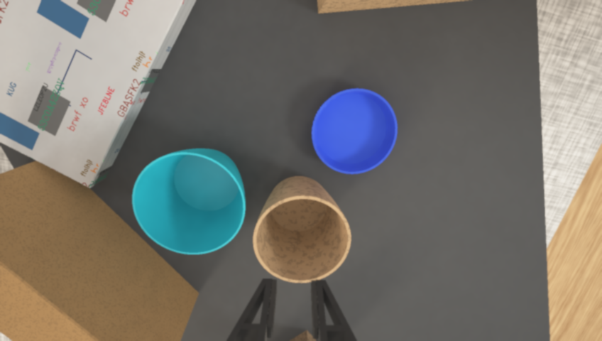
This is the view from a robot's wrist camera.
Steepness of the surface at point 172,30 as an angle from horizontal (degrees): 90 degrees
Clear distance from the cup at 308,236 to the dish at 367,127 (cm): 1.6 centimeters
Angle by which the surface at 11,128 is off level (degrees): 0 degrees
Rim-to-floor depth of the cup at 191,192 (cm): 4.6 centimeters
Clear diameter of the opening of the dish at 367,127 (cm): 5.9 centimeters
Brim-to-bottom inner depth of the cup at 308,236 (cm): 5.5 centimeters
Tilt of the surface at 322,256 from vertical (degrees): 6 degrees
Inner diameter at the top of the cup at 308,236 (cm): 5.9 centimeters
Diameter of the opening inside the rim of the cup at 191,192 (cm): 6.7 centimeters
